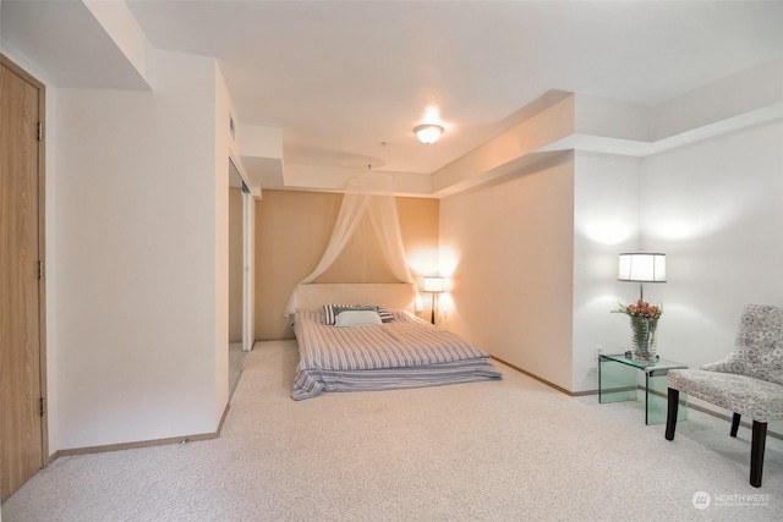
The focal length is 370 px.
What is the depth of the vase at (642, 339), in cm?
299.2
